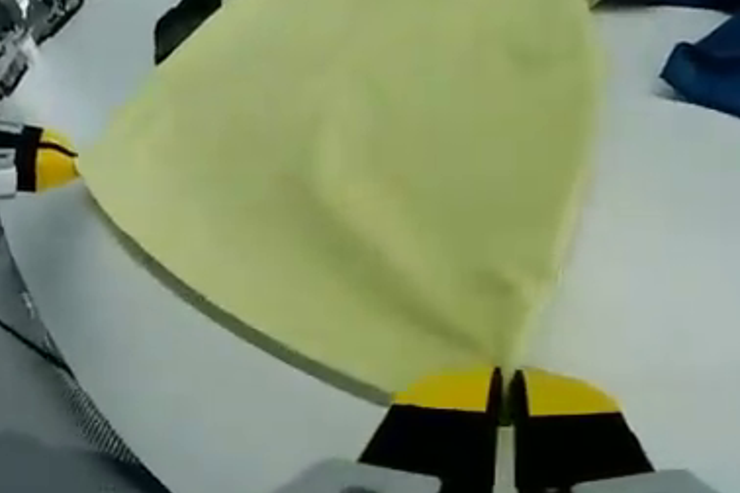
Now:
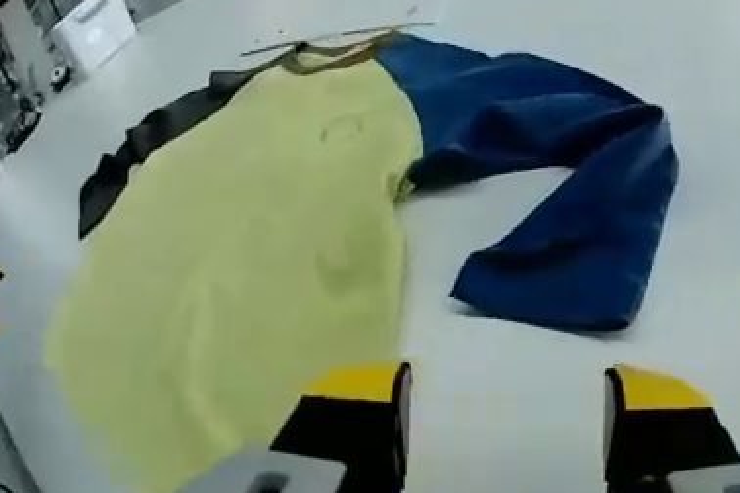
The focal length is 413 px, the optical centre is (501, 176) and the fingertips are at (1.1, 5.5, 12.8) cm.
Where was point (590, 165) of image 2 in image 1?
out of view
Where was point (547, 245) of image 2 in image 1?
[732, 56]
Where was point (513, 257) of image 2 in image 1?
[709, 57]
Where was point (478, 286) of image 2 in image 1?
[682, 72]
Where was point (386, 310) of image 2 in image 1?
[593, 85]
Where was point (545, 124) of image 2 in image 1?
out of view
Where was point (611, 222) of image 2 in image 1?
out of view
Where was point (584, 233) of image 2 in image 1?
out of view
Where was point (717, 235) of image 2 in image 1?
out of view
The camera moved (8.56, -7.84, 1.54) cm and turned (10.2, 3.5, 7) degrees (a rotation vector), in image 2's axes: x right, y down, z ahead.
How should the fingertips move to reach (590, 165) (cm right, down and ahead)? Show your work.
In image 1: out of view, so can't triangulate
Depth ~ 21.3 cm
Right of the camera = (x - centre x) * depth / focal length = (590 - 501) * 21.3 / 413 = 4.6 cm
Down from the camera = (y - centre y) * depth / focal length = (165 - 176) * 21.3 / 413 = -0.6 cm
From the fingertips = (right, down, depth) - fingertips = (4.6, -0.6, 21.3) - (1.1, 5.5, 12.8) = (3.5, -6.1, 8.5) cm
Between the fingers? no
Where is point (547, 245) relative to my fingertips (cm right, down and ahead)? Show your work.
In image 1: (732, 56)
Lens distortion: too large to triangulate
Depth ~ 19.9 cm
Right of the camera = (x - centre x) * depth / focal length = (547 - 501) * 19.9 / 413 = 2.2 cm
Down from the camera = (y - centre y) * depth / focal length = (245 - 176) * 19.9 / 413 = 3.3 cm
From the fingertips = (right, down, depth) - fingertips = (2.2, 3.3, 19.9) - (1.1, 5.5, 12.8) = (1.1, -2.2, 7.1) cm
Between the fingers? no
